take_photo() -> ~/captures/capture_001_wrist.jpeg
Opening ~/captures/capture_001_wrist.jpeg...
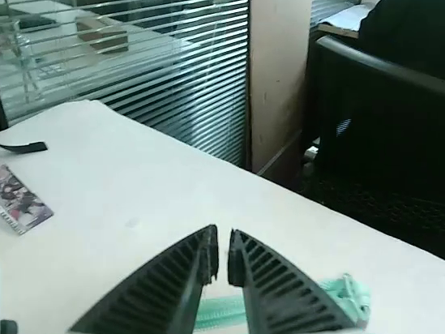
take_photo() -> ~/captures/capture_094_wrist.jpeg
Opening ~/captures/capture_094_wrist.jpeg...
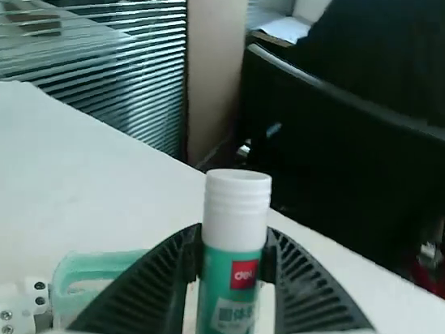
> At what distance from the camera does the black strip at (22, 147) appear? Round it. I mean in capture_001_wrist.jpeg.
57 centimeters
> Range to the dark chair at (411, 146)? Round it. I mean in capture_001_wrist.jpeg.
60 centimeters
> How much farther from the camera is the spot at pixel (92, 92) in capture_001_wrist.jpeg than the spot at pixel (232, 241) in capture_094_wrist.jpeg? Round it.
74 centimeters
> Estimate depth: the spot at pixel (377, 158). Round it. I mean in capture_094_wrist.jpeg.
71 centimeters
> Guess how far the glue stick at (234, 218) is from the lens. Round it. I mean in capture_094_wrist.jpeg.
13 centimeters
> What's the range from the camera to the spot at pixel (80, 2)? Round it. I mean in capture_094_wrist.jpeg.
91 centimeters
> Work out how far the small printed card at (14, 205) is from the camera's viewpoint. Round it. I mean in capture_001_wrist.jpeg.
46 centimeters
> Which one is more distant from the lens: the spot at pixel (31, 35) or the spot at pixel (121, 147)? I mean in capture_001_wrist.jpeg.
The spot at pixel (31, 35)
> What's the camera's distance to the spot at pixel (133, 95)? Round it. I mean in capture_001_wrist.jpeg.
96 centimeters
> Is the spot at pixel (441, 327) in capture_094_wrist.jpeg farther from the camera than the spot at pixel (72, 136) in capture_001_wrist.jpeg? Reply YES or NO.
NO
